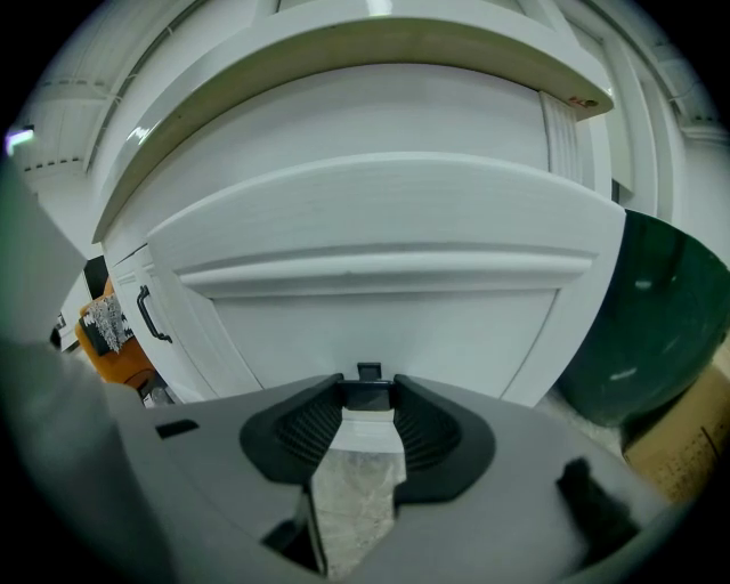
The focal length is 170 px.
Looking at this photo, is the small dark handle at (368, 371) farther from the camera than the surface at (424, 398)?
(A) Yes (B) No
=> A
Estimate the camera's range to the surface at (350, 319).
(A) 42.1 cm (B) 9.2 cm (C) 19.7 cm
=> B
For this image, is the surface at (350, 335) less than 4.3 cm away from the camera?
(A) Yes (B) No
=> B
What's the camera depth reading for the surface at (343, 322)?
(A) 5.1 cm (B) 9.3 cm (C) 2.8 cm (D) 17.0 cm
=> B
